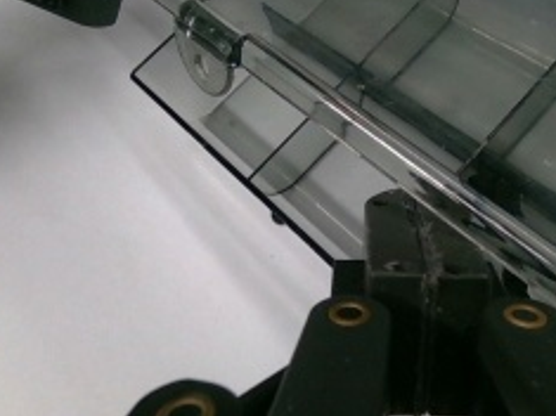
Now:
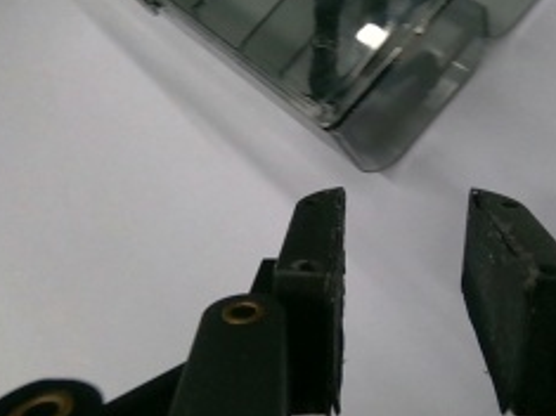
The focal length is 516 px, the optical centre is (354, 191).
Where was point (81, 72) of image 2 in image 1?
[161, 239]
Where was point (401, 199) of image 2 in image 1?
out of view
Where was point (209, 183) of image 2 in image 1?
hidden
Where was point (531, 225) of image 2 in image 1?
on the gripper
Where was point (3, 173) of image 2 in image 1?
[72, 352]
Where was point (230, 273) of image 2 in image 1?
out of view
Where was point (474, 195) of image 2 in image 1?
on the gripper
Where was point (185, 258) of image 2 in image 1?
out of view
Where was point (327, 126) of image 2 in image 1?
moved
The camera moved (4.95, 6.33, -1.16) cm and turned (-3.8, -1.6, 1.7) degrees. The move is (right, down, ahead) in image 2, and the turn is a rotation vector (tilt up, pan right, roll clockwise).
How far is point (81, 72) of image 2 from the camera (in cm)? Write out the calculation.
Match in image 1: (161, 239)
Lens distortion: small
With the camera's turn undone = (161, 239) rotated by (3.8, 1.6, -1.7) degrees = (179, 210)
Disparity in y = 210 − 72 = 138 px
Pixels from centre = 210 − 191 = 19 px
Depth = (focal length × move down − pixels from centre × move ahead) ÷ disparity = (516 × 6.33 − 19 × (-1.16)) ÷ 138 = (3266.28 − (-22.04)) ÷ 138 = 3288.32 ÷ 138 = 23.8 cm
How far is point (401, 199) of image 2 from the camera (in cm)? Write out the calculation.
Match in image 1: out of view, so can't triangulate
Depth by eye ≈ 17.0 cm
